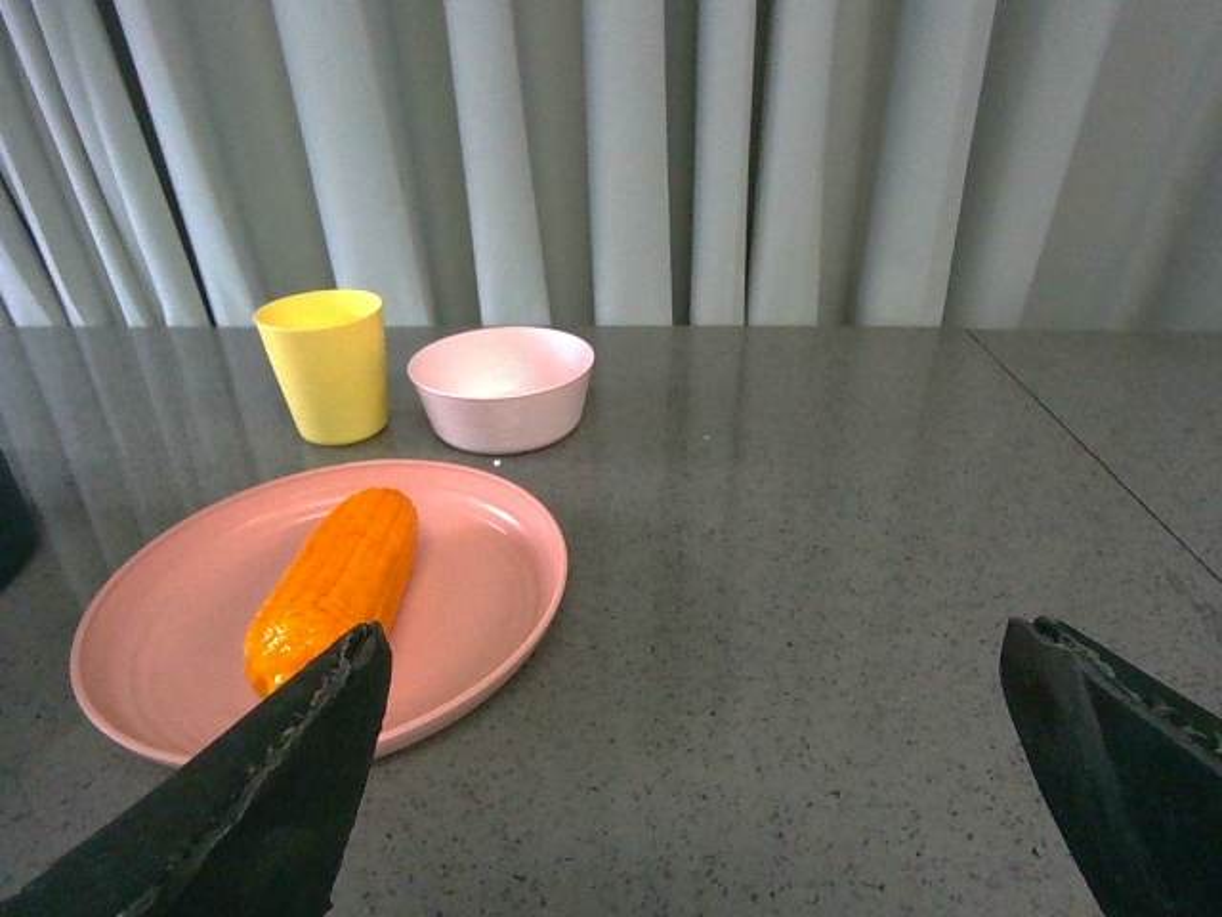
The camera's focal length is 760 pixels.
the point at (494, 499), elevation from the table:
0.021 m
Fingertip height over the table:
0.163 m
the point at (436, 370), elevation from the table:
0.033 m
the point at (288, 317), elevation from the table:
0.077 m
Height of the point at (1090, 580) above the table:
0.000 m
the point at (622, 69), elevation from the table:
0.211 m
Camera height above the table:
0.233 m
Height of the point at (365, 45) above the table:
0.230 m
